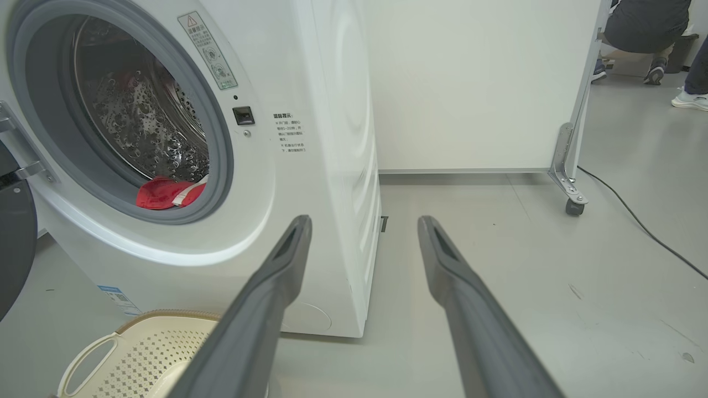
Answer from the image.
Question: what is distance of the white washing machine at (326, 166) to the camera
I need it in centimetres. Don't use digits.
Answer: Thirty-one centimetres

Question: camera to the cream basket at (138, 342) distance pls
I need it in centimetres. Don't use digits.
Answer: Forty-seven centimetres

Question: Can you tell if the point at (319, 383) is closer to the camera than the point at (602, 20)?
Answer: Yes

Question: Figure out whether the point at (275, 154) or the point at (151, 225) is nearer the camera.
Answer: The point at (275, 154)

Question: Depth-wise, the point at (166, 378) or the point at (264, 231): which comes first?
Answer: The point at (264, 231)

